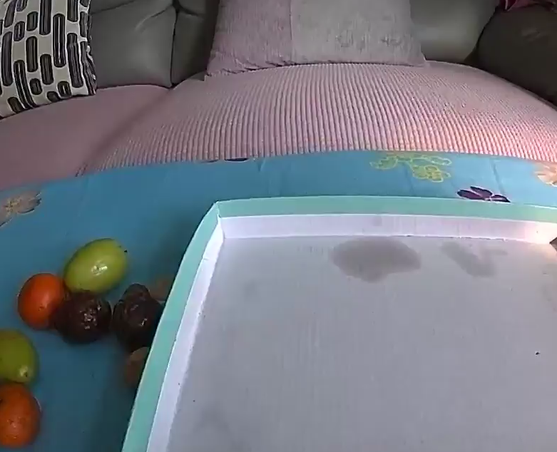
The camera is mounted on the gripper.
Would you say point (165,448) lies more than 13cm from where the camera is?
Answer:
yes
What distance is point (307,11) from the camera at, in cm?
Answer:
around 76.6cm
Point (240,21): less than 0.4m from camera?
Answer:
no
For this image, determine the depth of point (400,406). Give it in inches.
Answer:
around 7.6in
